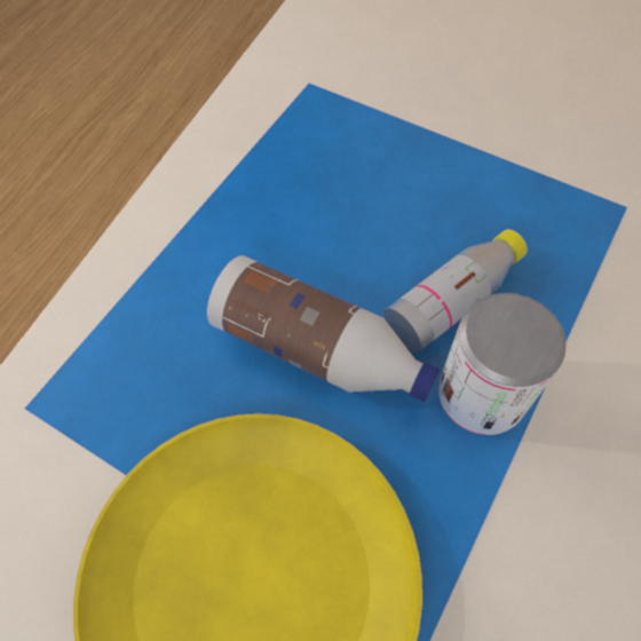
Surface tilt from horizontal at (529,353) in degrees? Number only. 0
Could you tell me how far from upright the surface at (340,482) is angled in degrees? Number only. 64
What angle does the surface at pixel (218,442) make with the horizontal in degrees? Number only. 31
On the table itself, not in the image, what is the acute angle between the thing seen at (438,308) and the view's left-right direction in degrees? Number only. 40
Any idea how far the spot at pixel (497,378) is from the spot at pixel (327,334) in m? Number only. 0.135
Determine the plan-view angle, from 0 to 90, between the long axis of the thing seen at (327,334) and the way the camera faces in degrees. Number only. 59
